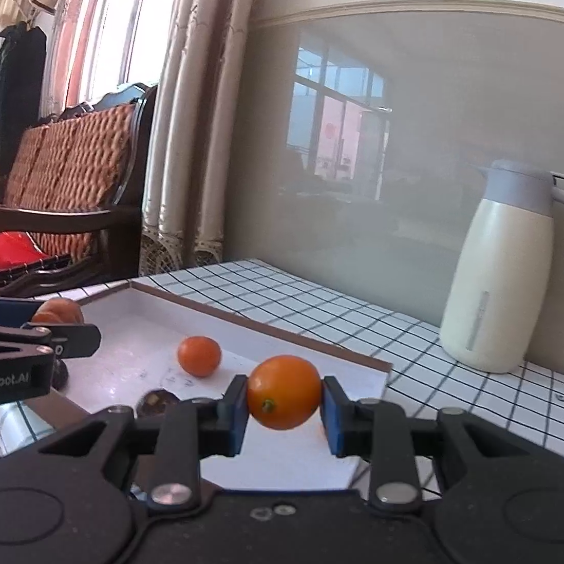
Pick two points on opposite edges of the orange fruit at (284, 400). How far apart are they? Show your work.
Actual size ~ 2.7 cm
Opposite edges: (284, 355), (284, 429)
Size in the image = 429 - 355 = 74 px
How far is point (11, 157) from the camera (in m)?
1.713
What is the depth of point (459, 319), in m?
0.461
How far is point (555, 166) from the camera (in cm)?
43.4
